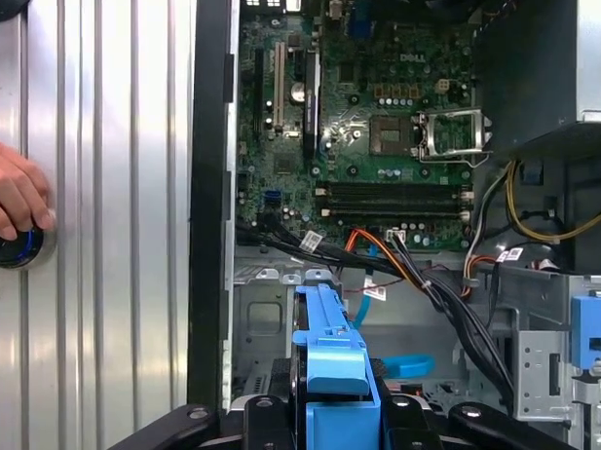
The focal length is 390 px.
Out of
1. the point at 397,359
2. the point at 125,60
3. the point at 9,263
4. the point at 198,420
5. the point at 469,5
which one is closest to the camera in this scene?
the point at 198,420

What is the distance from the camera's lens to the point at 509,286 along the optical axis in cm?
33.0

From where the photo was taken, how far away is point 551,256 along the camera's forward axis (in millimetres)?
381

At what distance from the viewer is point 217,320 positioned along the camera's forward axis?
0.24 meters

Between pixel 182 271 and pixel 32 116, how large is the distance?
236 mm

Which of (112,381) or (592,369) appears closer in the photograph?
(592,369)

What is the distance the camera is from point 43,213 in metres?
0.39

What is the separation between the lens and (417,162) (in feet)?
1.33

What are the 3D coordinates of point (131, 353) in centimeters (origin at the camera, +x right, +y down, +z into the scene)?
(-18.4, 13.9, 41.5)

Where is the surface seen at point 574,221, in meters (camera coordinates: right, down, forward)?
(0.292, -0.004, 0.408)

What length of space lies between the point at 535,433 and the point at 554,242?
31.9 cm

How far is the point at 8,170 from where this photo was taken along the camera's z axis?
0.37 m

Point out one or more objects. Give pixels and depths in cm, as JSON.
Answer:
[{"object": "blue carrier", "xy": [337, 381], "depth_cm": 11.0}]

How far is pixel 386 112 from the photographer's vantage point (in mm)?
407

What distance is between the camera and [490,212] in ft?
1.36

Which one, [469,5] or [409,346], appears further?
[409,346]

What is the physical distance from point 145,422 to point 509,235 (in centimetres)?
44.3

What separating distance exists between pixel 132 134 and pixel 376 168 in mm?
266
